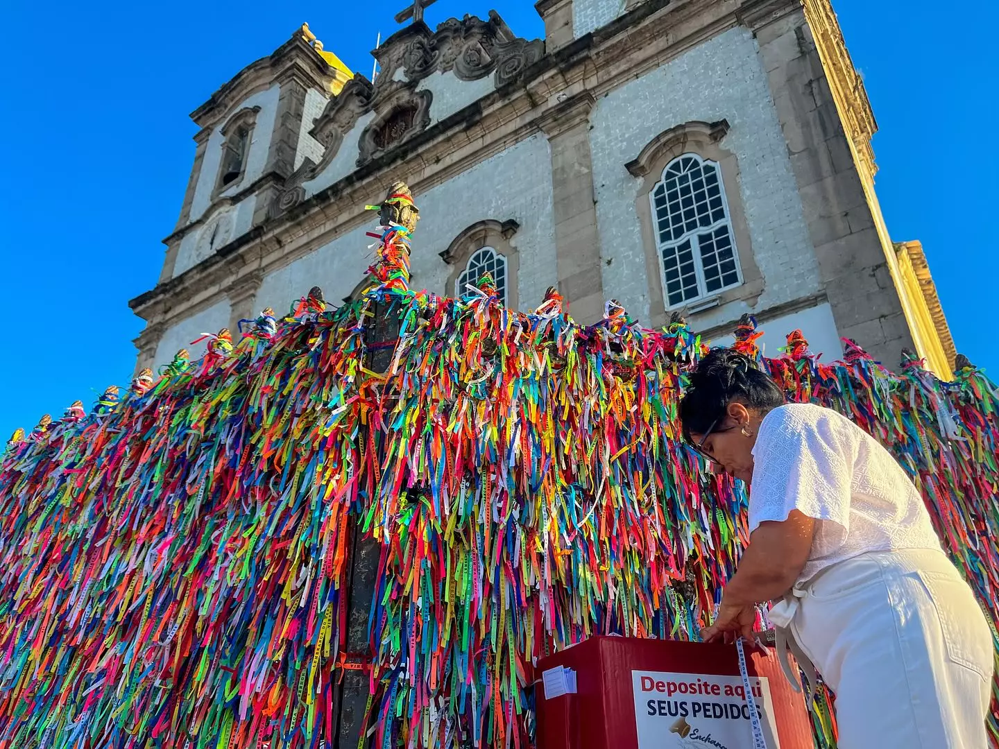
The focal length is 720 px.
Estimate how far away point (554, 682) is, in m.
2.40
